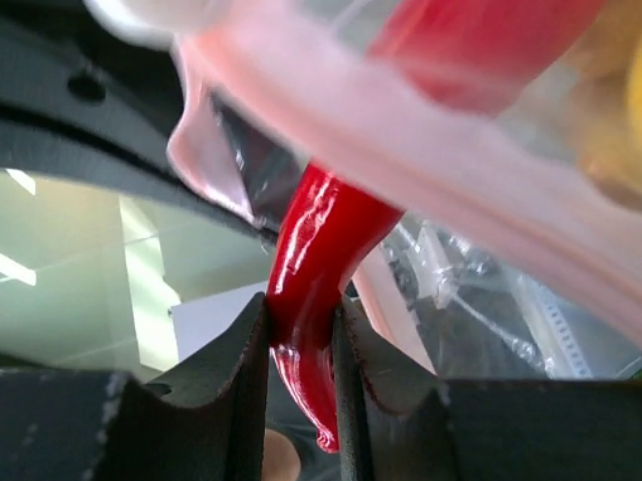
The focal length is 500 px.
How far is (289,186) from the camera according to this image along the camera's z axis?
14.7 cm

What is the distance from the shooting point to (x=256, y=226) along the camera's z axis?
0.16 meters

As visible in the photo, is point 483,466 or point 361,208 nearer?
point 483,466

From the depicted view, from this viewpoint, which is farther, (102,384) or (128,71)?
(128,71)

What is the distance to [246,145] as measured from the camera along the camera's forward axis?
0.14m

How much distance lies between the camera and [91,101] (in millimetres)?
133

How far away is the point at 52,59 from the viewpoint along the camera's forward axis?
4.66 inches

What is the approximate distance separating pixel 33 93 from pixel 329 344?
0.358ft

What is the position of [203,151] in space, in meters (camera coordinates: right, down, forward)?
(-0.033, -0.025, 0.137)

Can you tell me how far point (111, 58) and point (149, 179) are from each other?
3.7 centimetres

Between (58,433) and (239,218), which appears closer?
(58,433)

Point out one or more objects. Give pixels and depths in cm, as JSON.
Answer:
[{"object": "chili", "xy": [321, 241], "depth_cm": 12.8}]

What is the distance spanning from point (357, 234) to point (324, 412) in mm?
77

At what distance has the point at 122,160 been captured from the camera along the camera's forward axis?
14.4 centimetres

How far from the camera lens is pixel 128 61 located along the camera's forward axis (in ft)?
0.42

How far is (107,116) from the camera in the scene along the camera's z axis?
135 millimetres

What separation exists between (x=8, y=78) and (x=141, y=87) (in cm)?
3.3

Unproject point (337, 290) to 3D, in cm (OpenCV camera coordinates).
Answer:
(0.4, 1.4, 13.9)
